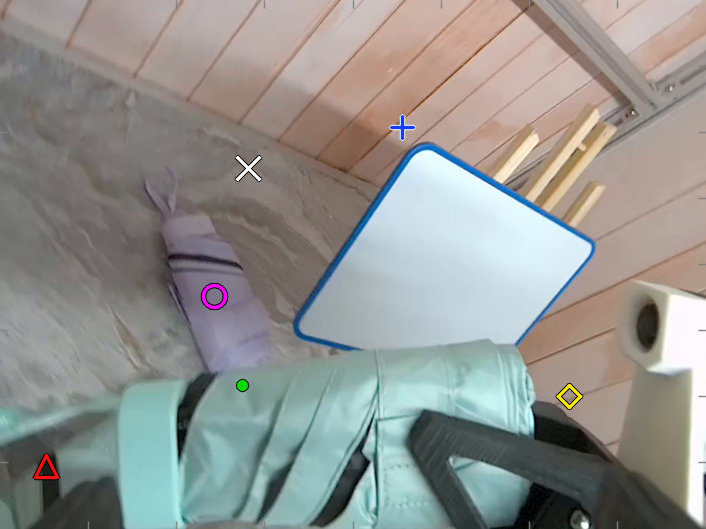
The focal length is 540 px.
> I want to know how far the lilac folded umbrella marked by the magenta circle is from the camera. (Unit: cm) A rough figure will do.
approx. 52 cm
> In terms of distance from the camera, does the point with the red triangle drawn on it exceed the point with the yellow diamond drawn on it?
no
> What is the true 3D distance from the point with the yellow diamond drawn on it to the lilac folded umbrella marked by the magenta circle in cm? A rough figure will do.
approx. 58 cm
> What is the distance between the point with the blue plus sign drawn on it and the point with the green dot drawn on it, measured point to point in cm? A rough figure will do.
approx. 61 cm
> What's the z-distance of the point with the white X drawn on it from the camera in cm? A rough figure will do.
approx. 68 cm
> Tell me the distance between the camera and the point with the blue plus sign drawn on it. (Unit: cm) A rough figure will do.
approx. 79 cm
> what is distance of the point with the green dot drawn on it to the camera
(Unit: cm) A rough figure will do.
approx. 24 cm
